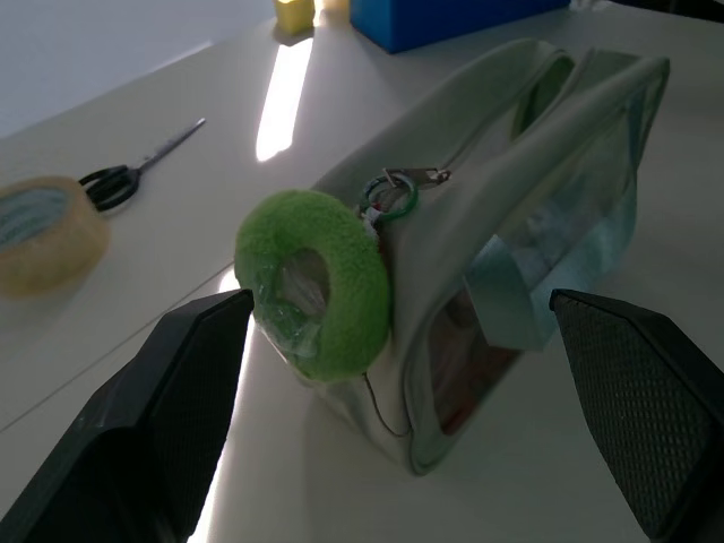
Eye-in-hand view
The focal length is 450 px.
- What is the Euclidean distance between point [338, 420] and point [489, 181], in centimeters? Format: JSON
- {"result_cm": 17.3}
- Camera-to-point [338, 420] range, in centimeters? Format: JSON
- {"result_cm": 26.6}
- How far back from the lens is point [384, 137], in centimeters? Format: JSON
- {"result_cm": 20.0}
